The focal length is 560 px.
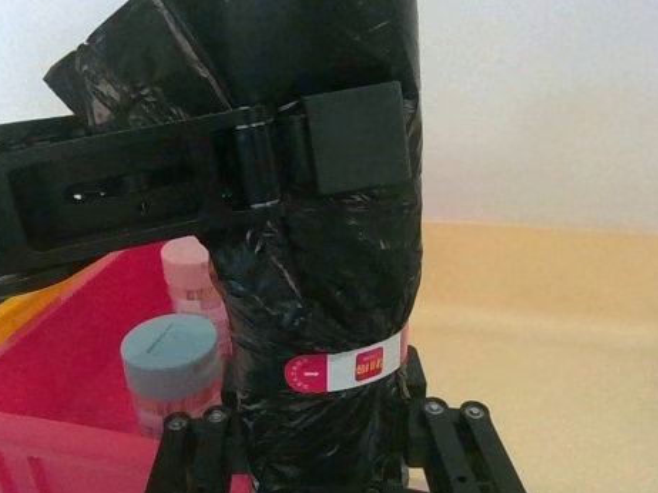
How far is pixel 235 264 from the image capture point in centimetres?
11.8

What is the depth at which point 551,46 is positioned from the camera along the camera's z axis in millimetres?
398

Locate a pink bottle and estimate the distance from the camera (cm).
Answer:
(188, 267), 36.0 cm

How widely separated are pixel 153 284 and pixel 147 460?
23.8 cm

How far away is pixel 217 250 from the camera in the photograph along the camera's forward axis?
0.118 metres

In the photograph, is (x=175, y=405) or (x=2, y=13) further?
(x=2, y=13)

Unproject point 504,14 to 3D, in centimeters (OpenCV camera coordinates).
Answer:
(12.3, -16.2, 39.7)

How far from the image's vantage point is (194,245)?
381 millimetres

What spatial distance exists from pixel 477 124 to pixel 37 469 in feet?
1.217

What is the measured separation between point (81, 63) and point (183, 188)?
2.8 cm

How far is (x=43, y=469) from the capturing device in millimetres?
263

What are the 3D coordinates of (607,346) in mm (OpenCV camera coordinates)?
(196, 71, 401)

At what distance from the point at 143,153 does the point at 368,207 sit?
45mm

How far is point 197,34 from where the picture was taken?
10.3cm

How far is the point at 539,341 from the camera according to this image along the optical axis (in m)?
0.410

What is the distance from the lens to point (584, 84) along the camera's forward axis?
0.402 metres

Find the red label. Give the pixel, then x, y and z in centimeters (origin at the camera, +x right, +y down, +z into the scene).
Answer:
[343, 368], at (0.3, 2.8, 13.0)

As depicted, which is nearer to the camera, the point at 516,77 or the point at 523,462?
the point at 523,462

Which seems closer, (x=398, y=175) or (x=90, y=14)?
(x=398, y=175)
